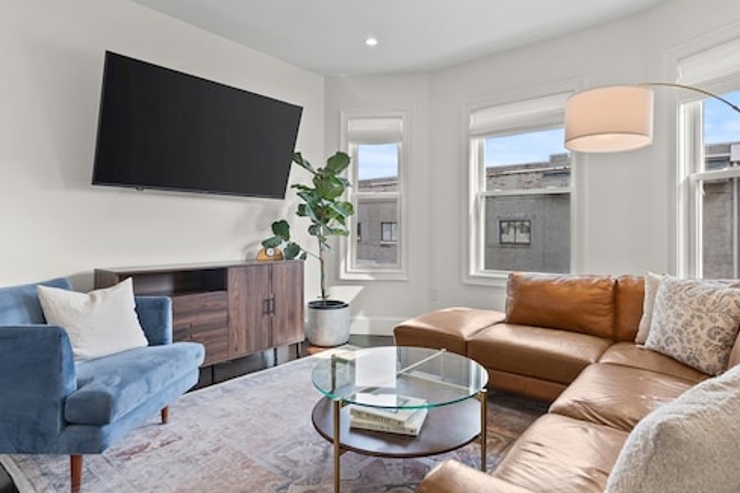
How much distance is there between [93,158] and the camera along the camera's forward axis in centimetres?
312

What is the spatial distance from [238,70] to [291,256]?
175 centimetres

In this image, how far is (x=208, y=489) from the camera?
6.23 feet

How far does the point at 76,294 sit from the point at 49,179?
102 centimetres

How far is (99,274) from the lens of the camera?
9.77 feet

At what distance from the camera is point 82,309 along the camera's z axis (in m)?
2.34

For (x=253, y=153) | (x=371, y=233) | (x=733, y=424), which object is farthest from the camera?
(x=371, y=233)

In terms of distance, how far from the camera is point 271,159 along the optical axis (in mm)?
3873

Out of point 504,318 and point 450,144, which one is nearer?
point 504,318

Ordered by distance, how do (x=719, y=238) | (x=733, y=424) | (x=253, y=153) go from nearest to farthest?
1. (x=733, y=424)
2. (x=719, y=238)
3. (x=253, y=153)

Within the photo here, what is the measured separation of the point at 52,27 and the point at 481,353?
3.46 meters

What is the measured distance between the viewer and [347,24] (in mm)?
3449

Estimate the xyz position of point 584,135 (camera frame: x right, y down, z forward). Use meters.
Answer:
(1.12, -0.58, 2.16)

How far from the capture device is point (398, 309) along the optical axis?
4.58 meters

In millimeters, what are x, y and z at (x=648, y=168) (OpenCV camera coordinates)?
(2137, -597, 3153)

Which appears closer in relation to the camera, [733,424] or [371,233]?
[733,424]

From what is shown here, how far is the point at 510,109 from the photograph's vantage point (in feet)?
12.8

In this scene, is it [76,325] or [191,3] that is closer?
[76,325]

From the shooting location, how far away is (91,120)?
3.10m

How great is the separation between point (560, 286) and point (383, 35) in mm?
2491

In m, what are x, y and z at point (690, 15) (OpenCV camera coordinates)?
(2.22, -1.60, 2.80)

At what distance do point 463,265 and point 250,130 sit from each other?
7.61 ft

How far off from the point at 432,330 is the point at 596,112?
5.34 feet
